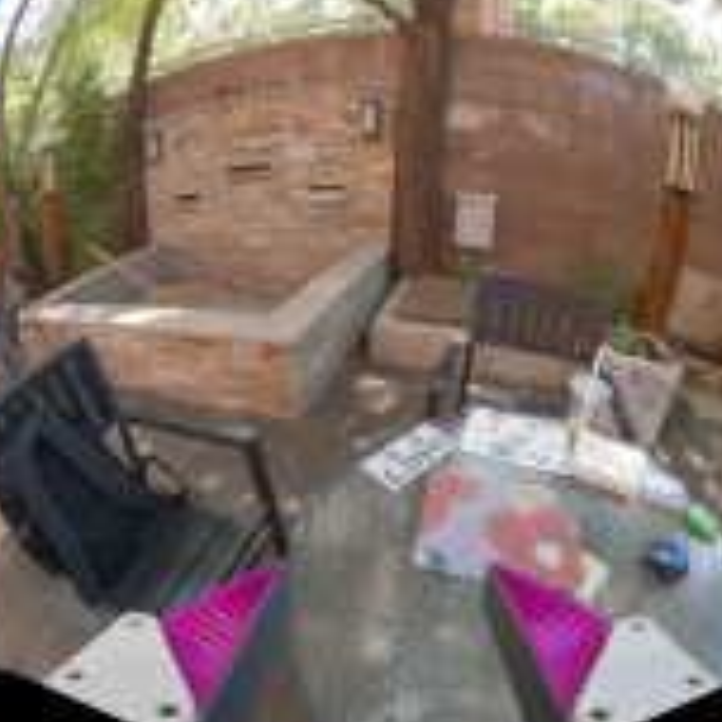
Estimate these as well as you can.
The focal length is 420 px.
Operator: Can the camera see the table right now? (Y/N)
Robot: Y
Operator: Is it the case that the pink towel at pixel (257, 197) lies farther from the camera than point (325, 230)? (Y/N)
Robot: I can't see the pink towel here.
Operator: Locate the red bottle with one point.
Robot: I can't spot any red bottle.
